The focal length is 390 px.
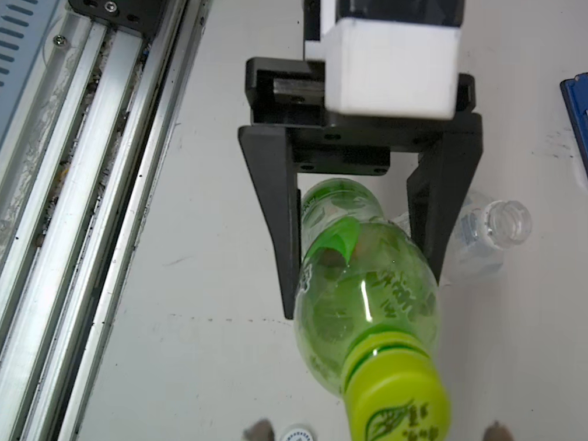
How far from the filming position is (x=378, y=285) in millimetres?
134

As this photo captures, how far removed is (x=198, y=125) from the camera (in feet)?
1.33

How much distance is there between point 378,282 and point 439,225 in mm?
54

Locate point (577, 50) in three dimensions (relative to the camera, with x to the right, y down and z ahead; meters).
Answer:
(0.415, -0.234, 0.506)

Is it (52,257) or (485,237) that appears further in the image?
(52,257)

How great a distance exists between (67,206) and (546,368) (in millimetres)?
513

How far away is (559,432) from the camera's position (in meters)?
0.40

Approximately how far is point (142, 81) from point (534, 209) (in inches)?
17.92

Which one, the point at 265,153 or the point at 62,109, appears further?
the point at 62,109

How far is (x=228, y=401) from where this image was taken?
1.195ft

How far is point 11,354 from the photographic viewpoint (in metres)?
0.35

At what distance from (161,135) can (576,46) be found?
568mm

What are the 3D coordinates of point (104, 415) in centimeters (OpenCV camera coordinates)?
(-14.7, 14.7, 35.2)

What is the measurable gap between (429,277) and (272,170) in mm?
75

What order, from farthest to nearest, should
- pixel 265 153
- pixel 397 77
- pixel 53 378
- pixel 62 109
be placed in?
pixel 62 109
pixel 53 378
pixel 265 153
pixel 397 77

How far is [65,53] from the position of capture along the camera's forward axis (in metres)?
0.40

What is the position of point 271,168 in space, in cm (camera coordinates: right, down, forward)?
(-0.7, -2.0, 16.6)

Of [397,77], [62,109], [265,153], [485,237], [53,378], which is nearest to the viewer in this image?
[397,77]

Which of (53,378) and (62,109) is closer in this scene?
(53,378)

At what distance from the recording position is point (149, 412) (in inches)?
14.02

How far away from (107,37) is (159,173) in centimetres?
13.4

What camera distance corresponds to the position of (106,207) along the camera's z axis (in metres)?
0.38

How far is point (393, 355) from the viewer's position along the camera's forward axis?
0.10m
